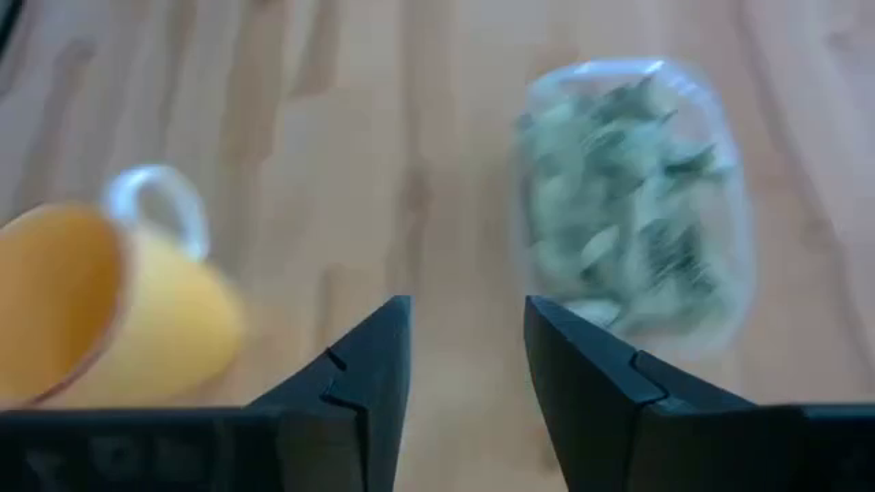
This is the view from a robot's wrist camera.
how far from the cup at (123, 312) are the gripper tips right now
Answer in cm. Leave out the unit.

14.3

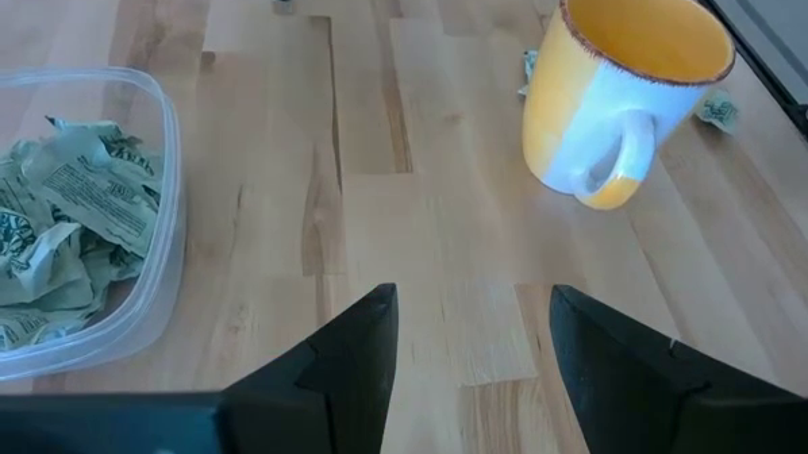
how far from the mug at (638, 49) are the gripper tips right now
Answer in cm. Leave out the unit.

21.4

